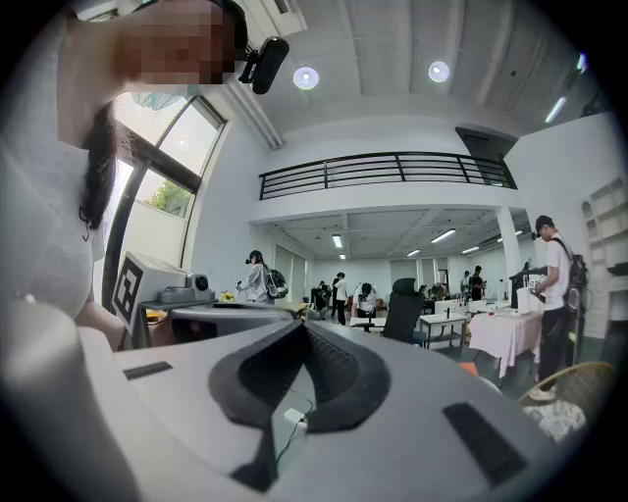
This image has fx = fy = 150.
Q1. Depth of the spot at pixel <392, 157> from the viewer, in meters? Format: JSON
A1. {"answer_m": 2.53}

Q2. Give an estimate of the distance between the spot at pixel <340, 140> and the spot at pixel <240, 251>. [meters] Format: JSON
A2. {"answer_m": 3.28}

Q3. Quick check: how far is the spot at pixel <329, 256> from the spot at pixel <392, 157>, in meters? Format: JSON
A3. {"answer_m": 3.91}

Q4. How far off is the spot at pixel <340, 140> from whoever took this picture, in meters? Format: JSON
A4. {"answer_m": 2.94}

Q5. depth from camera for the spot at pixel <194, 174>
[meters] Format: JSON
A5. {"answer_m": 1.89}

